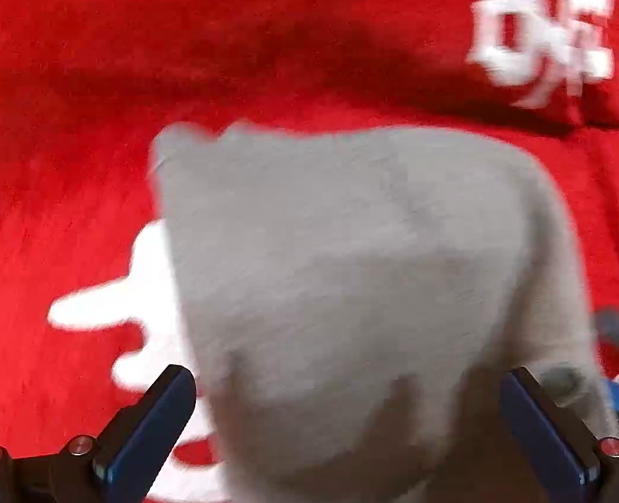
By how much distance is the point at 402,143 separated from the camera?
0.730 ft

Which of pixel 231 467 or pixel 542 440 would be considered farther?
pixel 231 467

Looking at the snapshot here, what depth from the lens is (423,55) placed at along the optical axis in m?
0.193

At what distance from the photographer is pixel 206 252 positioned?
202 mm

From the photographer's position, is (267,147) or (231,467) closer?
(231,467)

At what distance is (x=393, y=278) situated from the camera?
198 mm

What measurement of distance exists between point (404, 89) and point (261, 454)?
0.234 m

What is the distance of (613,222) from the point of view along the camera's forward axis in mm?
252

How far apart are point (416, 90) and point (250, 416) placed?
0.730 feet

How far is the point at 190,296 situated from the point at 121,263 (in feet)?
0.199

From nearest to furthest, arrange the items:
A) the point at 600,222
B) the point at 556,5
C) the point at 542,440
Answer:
the point at 542,440 < the point at 556,5 < the point at 600,222

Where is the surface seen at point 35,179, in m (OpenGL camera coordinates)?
(-0.198, 0.052, -0.203)

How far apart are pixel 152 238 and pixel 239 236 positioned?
0.062 m

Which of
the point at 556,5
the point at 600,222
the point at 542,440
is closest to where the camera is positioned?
the point at 542,440

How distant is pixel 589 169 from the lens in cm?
26.3

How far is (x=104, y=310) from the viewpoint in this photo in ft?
0.670

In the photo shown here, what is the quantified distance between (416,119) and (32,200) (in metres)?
0.285

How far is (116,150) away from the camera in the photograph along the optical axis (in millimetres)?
217

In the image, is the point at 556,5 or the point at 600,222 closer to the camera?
the point at 556,5

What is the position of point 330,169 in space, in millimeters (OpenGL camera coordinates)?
(13, 50, -220)

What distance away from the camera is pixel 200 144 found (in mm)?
218

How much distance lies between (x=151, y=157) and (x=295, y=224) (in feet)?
0.352

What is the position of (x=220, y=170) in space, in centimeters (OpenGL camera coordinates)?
(-5.5, 4.9, -21.5)
